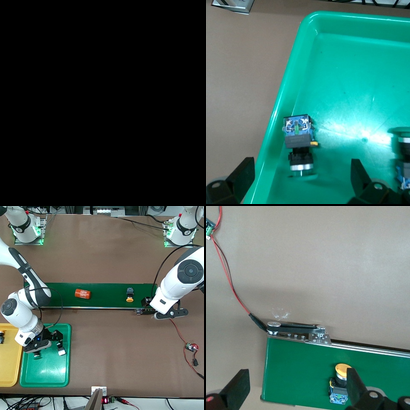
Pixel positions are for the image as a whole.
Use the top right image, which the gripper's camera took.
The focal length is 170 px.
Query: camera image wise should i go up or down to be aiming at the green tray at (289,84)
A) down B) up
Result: B
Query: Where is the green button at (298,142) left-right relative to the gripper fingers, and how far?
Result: 0.3 inches to the left
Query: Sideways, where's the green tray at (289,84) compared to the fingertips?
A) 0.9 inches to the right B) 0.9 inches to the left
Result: B
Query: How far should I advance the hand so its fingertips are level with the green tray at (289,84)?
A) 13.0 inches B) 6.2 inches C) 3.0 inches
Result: C
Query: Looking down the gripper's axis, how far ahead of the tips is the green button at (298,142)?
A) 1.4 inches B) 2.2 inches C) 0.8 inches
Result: A
